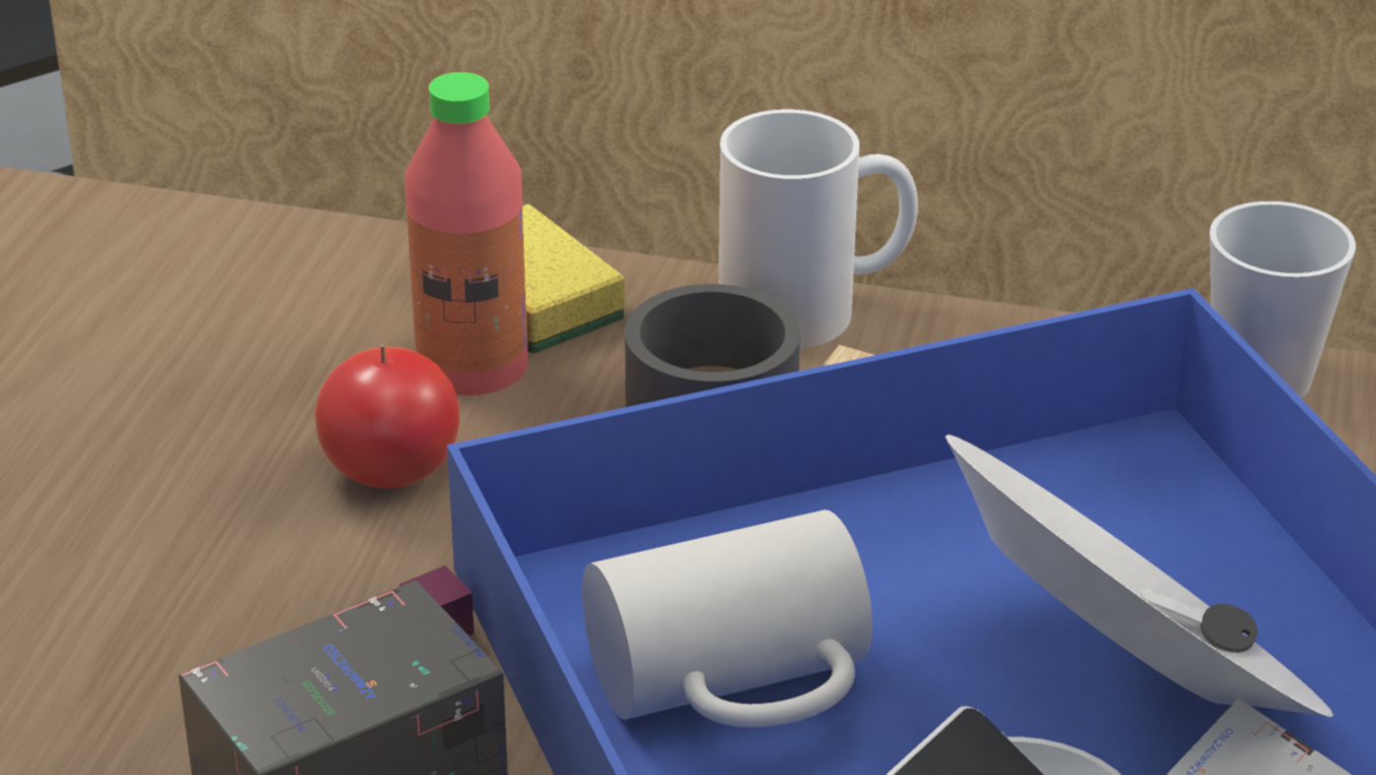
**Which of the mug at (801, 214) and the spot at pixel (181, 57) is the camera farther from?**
spot at pixel (181, 57)

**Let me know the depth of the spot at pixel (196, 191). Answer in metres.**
1.96

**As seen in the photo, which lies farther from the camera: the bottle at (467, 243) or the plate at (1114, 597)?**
bottle

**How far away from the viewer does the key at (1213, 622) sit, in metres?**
1.26

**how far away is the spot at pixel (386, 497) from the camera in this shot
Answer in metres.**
1.38

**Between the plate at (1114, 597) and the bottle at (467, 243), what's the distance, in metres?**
0.44

